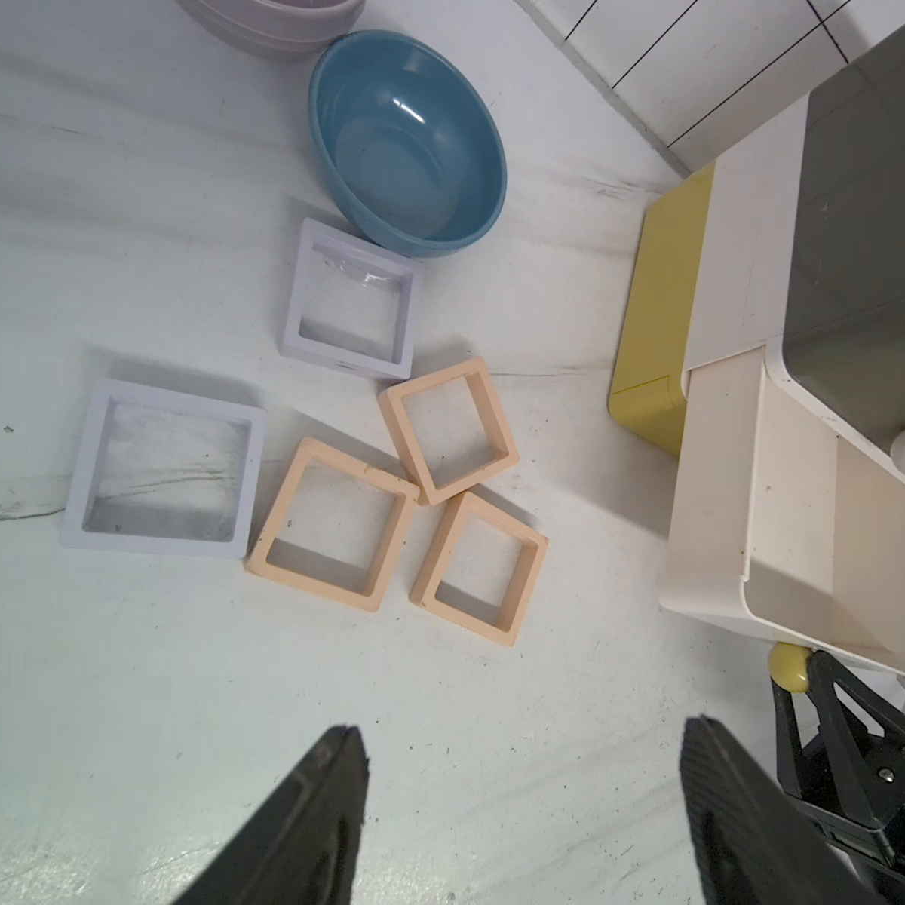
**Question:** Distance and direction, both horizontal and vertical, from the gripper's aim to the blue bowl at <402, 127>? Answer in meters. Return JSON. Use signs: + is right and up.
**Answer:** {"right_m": -0.066, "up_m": 0.116}

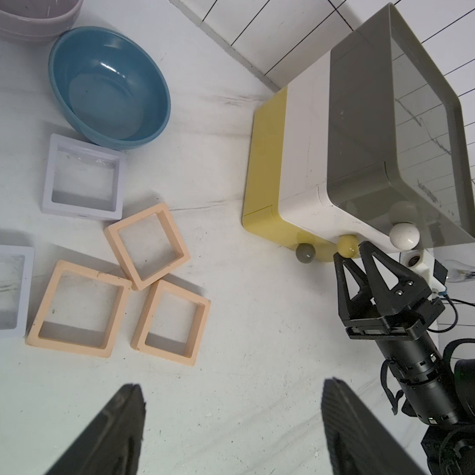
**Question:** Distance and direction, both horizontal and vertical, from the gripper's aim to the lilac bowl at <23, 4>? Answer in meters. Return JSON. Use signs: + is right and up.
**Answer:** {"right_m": -0.197, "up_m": 0.144}

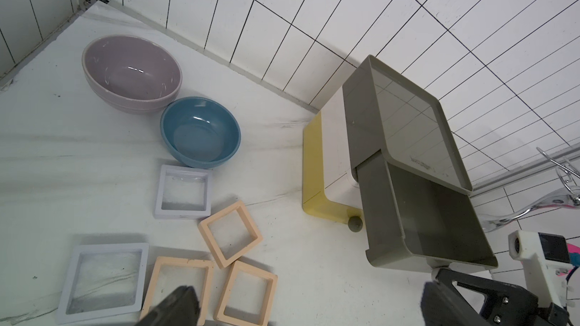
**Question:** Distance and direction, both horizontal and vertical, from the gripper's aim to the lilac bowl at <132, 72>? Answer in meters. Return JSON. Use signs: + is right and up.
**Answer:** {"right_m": -0.271, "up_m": 0.028}

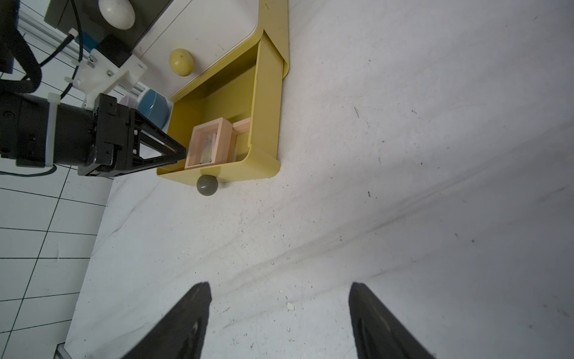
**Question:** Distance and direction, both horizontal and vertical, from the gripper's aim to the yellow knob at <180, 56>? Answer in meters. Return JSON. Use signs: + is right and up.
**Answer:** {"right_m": -0.123, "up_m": 0.104}

